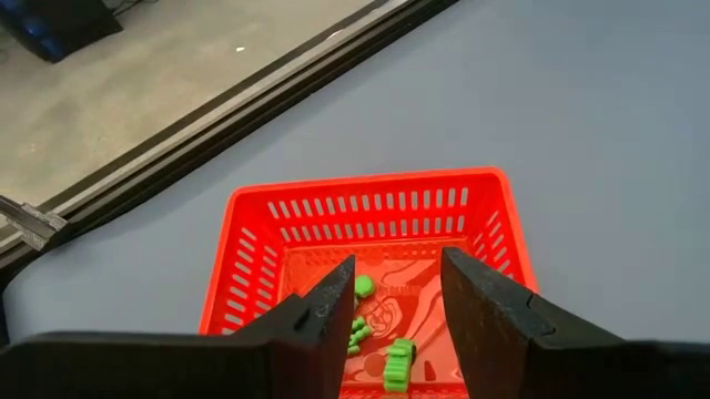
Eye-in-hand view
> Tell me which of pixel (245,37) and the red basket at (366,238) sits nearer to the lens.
the red basket at (366,238)
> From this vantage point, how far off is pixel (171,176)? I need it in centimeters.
roughly 30.5 centimeters
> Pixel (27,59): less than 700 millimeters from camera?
no
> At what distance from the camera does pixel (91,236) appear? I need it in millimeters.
roughly 285 millimeters
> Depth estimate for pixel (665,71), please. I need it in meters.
roughly 0.297 meters
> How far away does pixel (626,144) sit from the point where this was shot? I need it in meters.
roughly 0.263 meters
